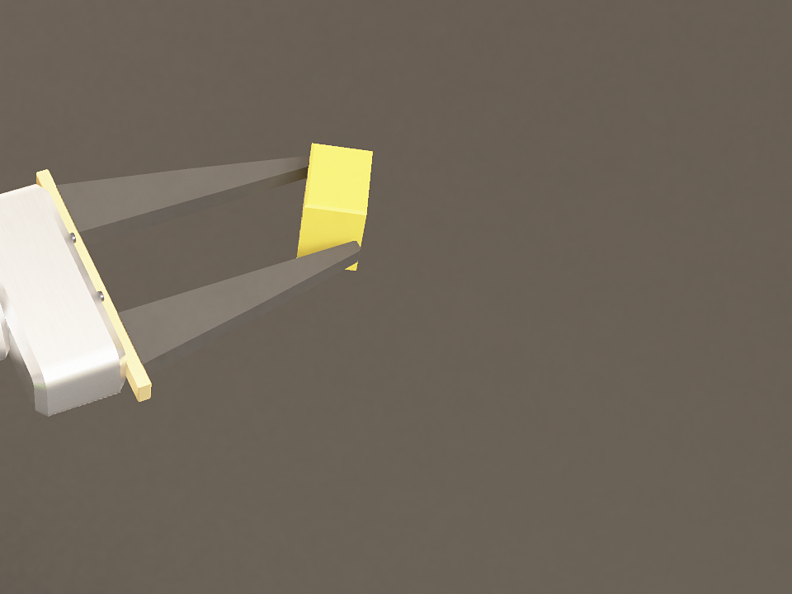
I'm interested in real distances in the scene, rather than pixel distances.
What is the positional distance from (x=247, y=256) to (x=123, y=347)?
159.6 centimetres

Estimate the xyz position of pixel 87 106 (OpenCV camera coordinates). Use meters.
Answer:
(-0.423, -0.262, 2.584)

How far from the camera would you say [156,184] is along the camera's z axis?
0.868 m

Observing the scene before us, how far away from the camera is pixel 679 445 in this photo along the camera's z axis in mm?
2215

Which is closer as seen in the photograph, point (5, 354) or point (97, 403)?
point (5, 354)

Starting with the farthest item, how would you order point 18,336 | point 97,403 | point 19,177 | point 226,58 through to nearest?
1. point 226,58
2. point 19,177
3. point 97,403
4. point 18,336

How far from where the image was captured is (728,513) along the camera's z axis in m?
2.150

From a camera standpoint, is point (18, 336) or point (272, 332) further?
point (272, 332)

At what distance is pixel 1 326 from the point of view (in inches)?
31.67

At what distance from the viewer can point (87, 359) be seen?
0.796 m

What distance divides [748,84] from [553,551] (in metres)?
0.874

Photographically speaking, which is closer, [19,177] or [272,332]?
[272,332]

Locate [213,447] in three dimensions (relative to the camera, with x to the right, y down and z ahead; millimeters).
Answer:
(-212, 174, 2186)

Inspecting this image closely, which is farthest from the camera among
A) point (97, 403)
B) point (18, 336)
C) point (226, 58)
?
point (226, 58)

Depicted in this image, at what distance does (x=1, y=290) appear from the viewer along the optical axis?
2.663 feet

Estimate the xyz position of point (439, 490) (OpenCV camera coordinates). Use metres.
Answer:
(0.049, 0.221, 2.156)

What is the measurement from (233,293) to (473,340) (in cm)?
148.8

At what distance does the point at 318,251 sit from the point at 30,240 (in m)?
0.134

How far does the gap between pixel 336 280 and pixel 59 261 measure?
155.5 centimetres

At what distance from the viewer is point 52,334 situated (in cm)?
80.0

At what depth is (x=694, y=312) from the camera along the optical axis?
2.363 meters

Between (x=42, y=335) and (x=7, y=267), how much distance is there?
0.127 ft

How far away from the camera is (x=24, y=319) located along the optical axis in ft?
2.634
